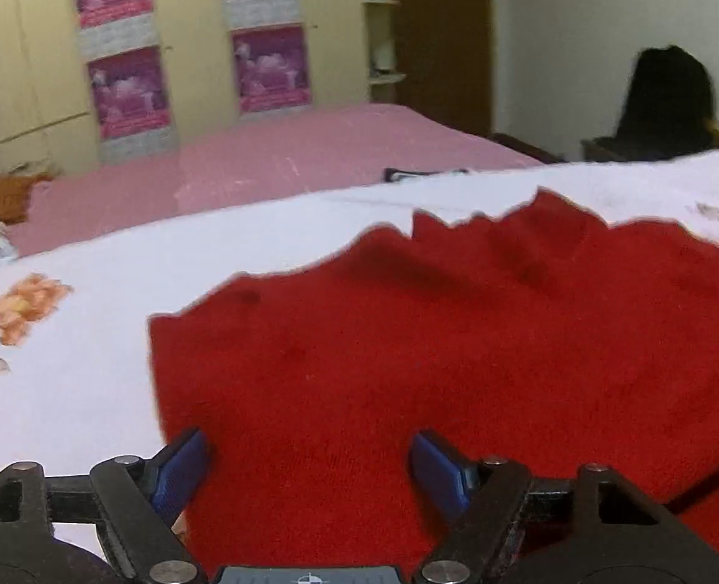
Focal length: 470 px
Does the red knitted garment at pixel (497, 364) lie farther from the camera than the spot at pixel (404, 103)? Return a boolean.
false
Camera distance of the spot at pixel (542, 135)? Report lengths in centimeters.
314.1 cm
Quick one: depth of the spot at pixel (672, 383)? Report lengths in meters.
0.164 m
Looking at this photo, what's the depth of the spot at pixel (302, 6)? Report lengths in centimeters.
216.7 cm
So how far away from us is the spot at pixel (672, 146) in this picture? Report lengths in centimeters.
190.7 cm
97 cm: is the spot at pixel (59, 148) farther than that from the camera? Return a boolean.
true
